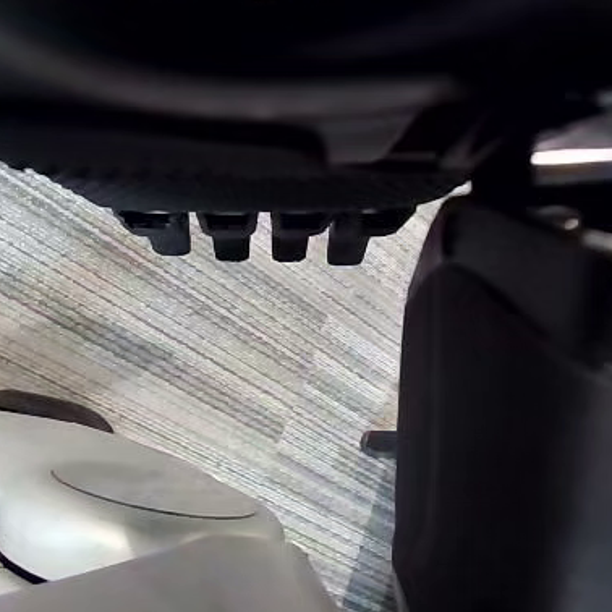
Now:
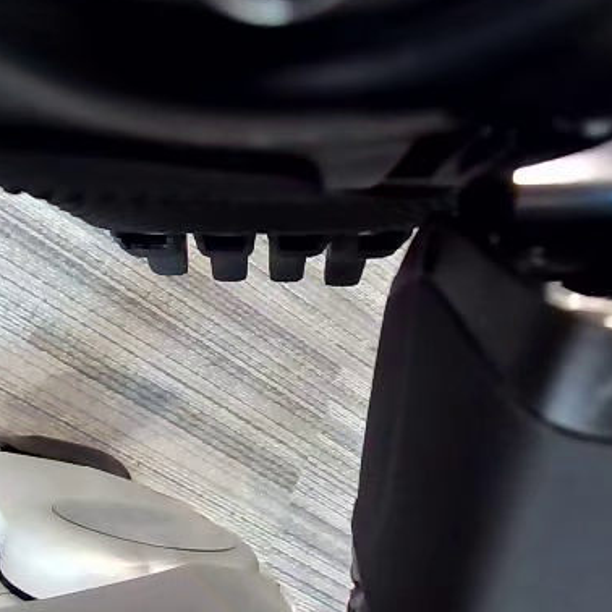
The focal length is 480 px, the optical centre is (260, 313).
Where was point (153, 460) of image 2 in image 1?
[135, 413]
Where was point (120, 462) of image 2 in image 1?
[101, 415]
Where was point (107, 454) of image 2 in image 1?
[87, 408]
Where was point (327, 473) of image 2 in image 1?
[313, 422]
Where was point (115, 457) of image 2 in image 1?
[96, 411]
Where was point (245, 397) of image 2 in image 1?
[229, 347]
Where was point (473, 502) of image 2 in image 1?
on the gripper
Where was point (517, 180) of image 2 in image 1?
moved
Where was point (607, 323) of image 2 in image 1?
moved
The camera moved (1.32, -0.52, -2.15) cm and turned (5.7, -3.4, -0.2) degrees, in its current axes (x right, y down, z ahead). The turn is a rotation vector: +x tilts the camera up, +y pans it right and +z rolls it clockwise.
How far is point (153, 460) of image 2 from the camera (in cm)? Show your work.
Same point in image 1: (135, 413)
Lens distortion: small
Corrected for the turn = (135, 413) rotated by (-5.7, 3.4, 0.2) degrees = (162, 462)
Disparity in x = 162 - 153 = 9 px, too small to triangulate
Depth ≈ 43.9 cm
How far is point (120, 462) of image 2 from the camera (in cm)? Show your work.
Same point in image 1: (101, 415)
Lens distortion: small
Corrected for the turn = (101, 415) rotated by (-5.7, 3.4, 0.2) degrees = (128, 463)
Disparity in x = 128 - 120 = 8 px, too small to triangulate
Depth ≈ 42.9 cm
